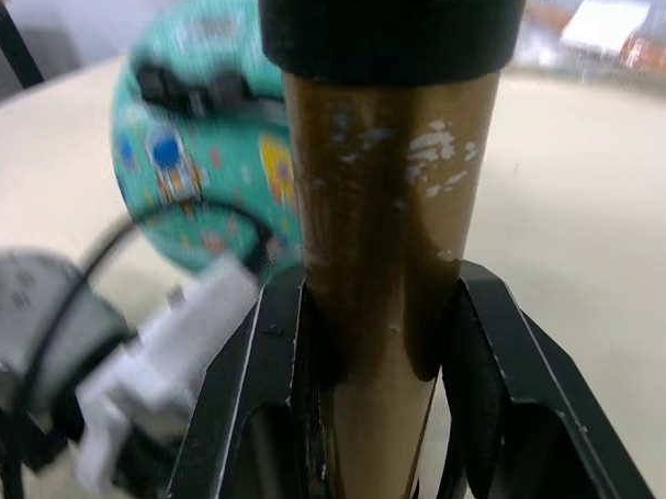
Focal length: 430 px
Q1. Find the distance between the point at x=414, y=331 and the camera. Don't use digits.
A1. seventy-two millimetres

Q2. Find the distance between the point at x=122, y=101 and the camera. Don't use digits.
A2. one hundred eighty-eight millimetres

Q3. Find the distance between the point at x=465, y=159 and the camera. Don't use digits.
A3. fifty-eight millimetres

